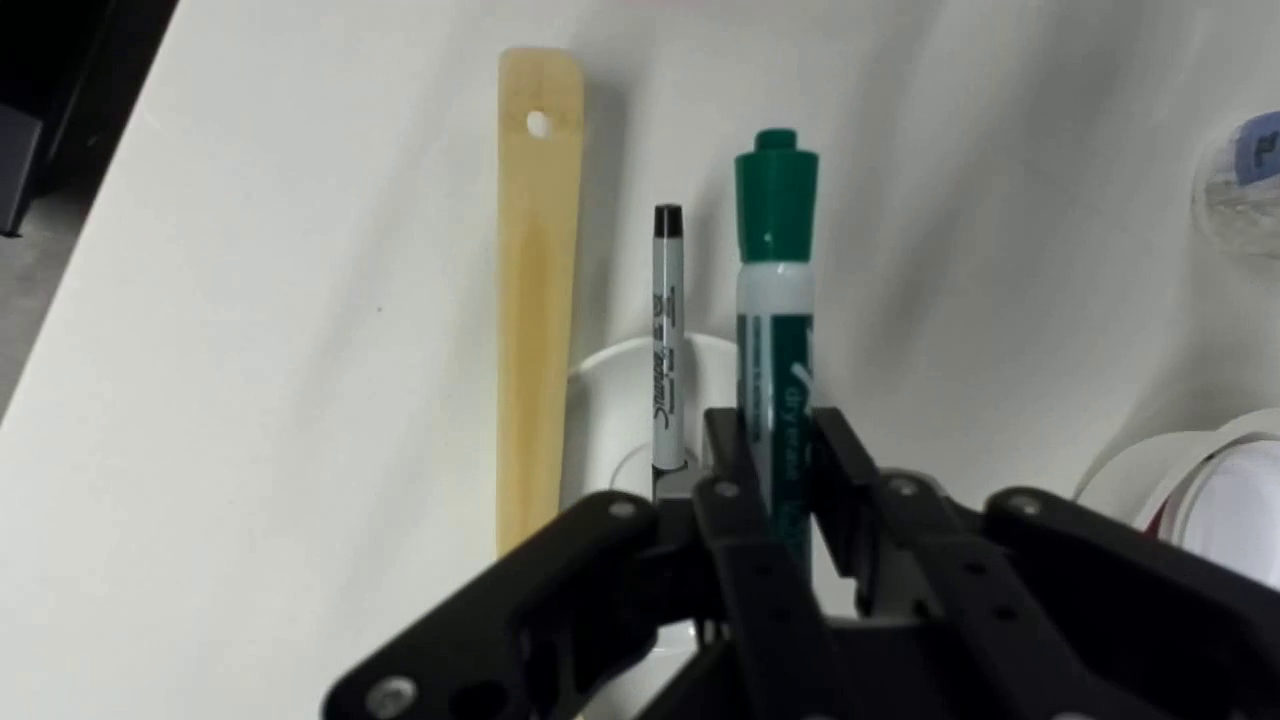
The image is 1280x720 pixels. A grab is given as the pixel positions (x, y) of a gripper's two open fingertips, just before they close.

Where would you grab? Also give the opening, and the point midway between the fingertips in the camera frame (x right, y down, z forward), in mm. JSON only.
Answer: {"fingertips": [[456, 300], [590, 300]], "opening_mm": 43, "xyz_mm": [-39, -21, 238]}

